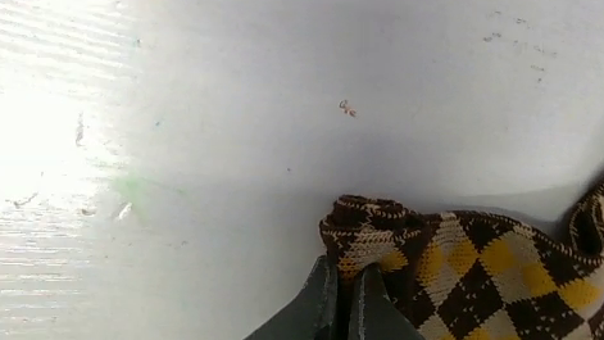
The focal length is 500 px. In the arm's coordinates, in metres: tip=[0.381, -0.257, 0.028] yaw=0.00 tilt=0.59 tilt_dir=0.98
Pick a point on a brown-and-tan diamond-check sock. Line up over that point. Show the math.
Brown-and-tan diamond-check sock: pixel (500, 295)
Spot straight below the gripper: (335, 243)
Error right in the image ≈ 0.058 m
Error up in the image ≈ -0.026 m
Image right, in the arm's axes = (cos(yaw), sin(yaw)) = (cos(0.00), sin(0.00)) = (1.000, 0.000)
Image up, in the arm's axes = (-sin(yaw), cos(yaw)) = (0.000, 1.000)
Move = error right × image right + error up × image up = 0.058 × (1.000, 0.000) + (-0.026) × (0.000, 1.000) = (0.058, -0.026) m
Goal = tip + move = (0.381, -0.257) + (0.058, -0.026) = (0.439, -0.283) m
Length of the move = √(0.058² + (-0.026)²) = 0.064 m
Already lined up (within 0.02 m)? 0.064 ≥ 0.02, so no
